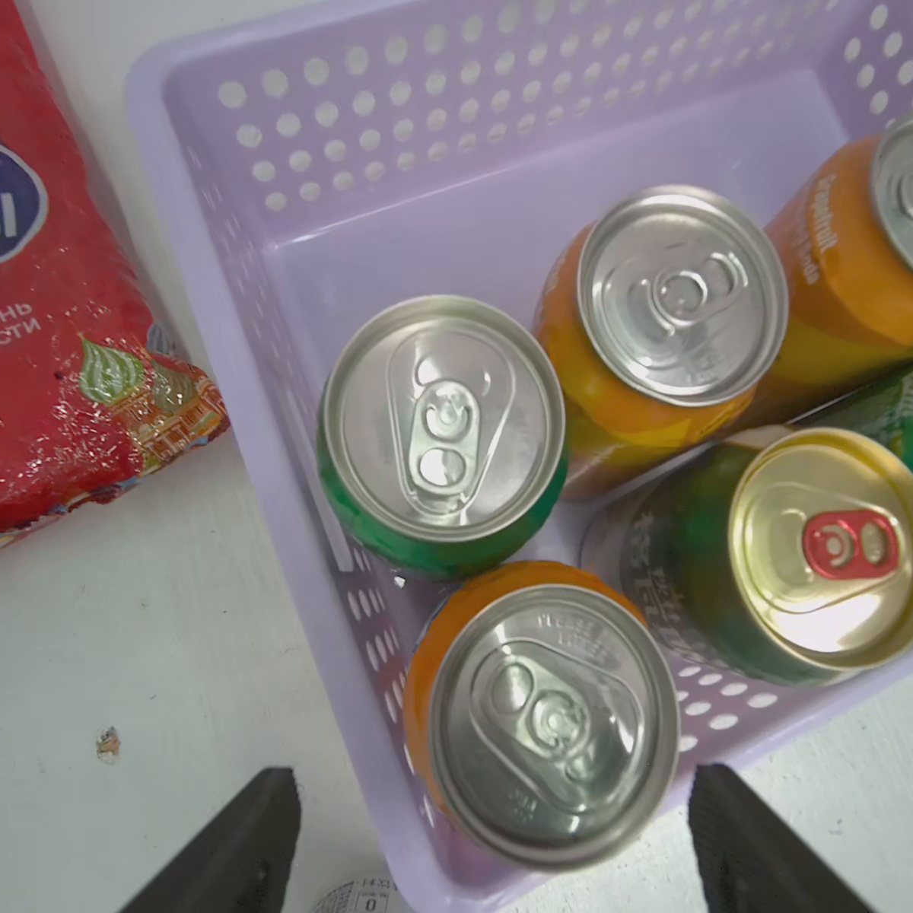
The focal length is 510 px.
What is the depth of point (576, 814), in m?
0.108
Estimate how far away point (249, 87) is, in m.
0.174
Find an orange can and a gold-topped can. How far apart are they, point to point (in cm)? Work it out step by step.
Orange can: at (540, 708), depth ~ 11.0 cm
Gold-topped can: at (778, 553), depth ~ 12.8 cm
Gap in the image plane ~ 6.8 cm
Depth gap = 12.8 - 11.0 = 1.8 cm
Straight-line distance = sqrt(gap in the image plane**2 + depth gap**2) = sqrt(6.8**2 + 1.8**2) = 7.0 cm
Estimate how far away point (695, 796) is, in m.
0.087
